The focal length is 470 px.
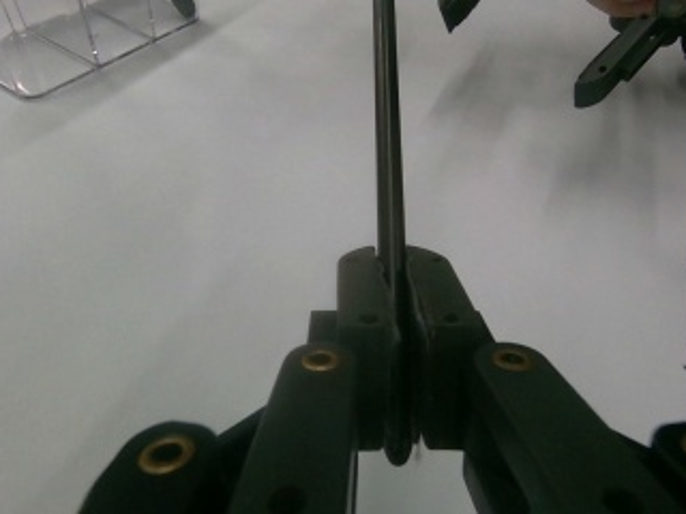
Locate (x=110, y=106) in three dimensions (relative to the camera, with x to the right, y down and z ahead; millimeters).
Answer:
(-119, -78, 239)

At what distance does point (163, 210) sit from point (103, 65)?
0.114 meters

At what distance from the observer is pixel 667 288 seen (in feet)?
0.727

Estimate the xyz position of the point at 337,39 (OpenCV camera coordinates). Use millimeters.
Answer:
(-3, -148, 316)

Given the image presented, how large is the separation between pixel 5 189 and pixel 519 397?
21.9 cm

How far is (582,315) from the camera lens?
203mm

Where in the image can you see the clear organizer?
(52, 48)

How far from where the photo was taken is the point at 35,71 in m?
0.225

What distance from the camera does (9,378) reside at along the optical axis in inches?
5.93

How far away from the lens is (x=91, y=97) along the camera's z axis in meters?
0.241

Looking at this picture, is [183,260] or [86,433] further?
[183,260]

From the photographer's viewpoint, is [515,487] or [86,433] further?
[86,433]

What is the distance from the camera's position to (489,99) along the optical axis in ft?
0.986

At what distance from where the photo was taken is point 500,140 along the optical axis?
0.903ft

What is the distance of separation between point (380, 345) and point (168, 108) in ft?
0.706

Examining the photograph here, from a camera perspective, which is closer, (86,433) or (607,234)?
(86,433)

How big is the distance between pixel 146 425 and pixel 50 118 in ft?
0.540

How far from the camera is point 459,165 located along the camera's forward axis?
25.4 centimetres
